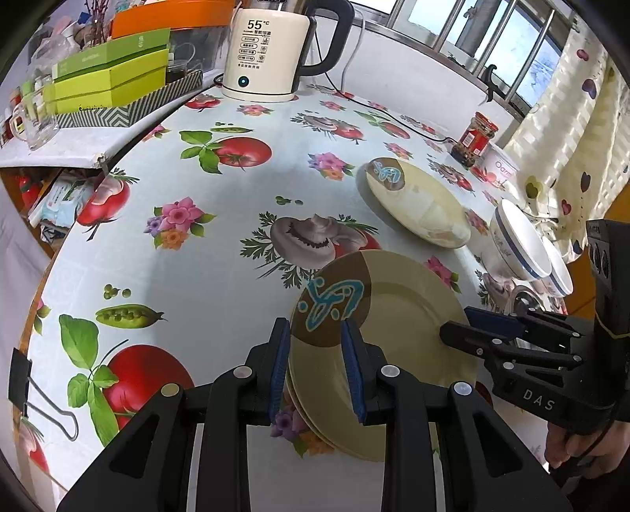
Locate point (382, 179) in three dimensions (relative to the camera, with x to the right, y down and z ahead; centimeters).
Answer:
(8.1, -9.9, 26.3)

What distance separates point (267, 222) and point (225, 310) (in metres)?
0.083

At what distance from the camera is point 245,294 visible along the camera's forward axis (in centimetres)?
16.0

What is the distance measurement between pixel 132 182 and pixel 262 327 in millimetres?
195

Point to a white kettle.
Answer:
(268, 51)

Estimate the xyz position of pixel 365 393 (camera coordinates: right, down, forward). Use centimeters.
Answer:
(1.7, 4.3, 7.1)

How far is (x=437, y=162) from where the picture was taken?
1.301 feet

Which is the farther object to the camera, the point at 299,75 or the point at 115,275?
the point at 299,75

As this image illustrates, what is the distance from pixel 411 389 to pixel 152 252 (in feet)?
0.605

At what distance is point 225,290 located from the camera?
15.7cm

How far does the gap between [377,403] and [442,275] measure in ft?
0.629

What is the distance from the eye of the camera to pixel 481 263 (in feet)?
0.843

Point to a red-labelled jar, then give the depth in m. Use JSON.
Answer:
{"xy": [475, 138], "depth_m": 0.398}

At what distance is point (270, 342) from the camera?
98mm

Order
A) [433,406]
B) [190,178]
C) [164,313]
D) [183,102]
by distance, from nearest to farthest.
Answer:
[433,406] → [164,313] → [190,178] → [183,102]

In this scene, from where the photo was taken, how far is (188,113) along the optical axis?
27.5 centimetres

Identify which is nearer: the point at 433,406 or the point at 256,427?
the point at 433,406

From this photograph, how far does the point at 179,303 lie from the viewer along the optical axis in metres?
0.143

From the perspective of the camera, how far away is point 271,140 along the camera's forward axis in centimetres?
27.3
